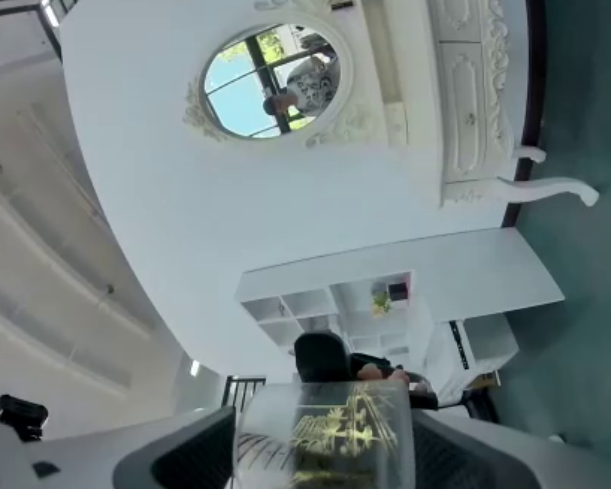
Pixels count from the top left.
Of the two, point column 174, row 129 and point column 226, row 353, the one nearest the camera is point column 174, row 129.
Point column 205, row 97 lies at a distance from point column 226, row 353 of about 2.6 metres.
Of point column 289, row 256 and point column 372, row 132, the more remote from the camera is point column 289, row 256.
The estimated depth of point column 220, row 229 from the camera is 1.4 metres.
